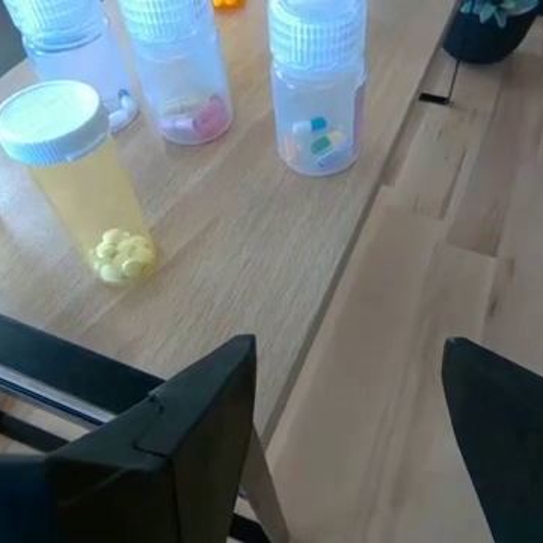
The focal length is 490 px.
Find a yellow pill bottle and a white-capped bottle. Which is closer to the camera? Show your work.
Yellow pill bottle: at (50, 119), depth ≈ 11.8 cm
White-capped bottle: at (175, 36), depth ≈ 16.8 cm
Compare the depths: 11.8 < 16.8
Closer to the camera: yellow pill bottle
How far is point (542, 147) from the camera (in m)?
0.42
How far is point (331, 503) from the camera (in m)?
0.26
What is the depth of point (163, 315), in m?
0.16
